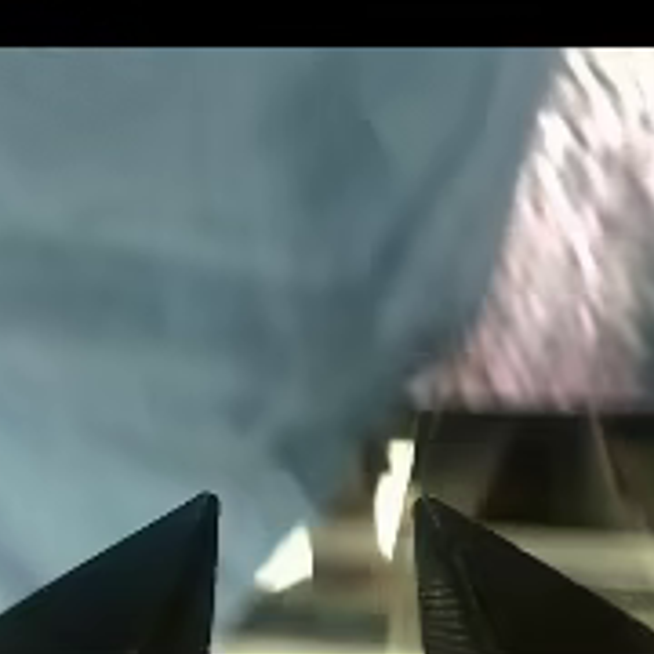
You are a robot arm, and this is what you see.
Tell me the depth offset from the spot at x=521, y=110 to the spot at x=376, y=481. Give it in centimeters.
~7 centimetres.
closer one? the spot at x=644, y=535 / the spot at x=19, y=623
The spot at x=19, y=623.
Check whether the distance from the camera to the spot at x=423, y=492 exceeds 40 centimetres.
No.
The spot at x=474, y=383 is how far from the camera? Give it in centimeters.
~21 centimetres.
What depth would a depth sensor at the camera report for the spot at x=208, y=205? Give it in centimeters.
~20 centimetres.
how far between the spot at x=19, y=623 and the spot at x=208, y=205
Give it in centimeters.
~12 centimetres.
